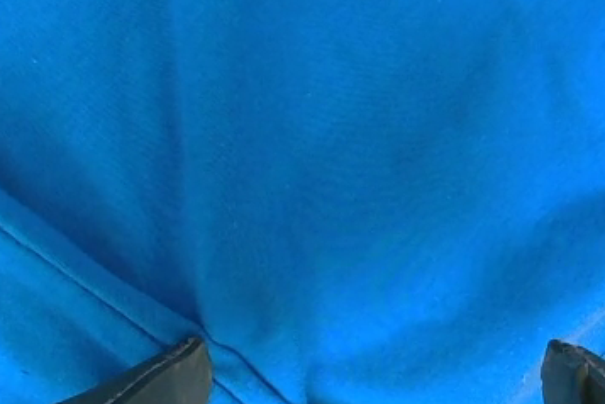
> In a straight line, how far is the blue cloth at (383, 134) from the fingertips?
About 5.0 centimetres.
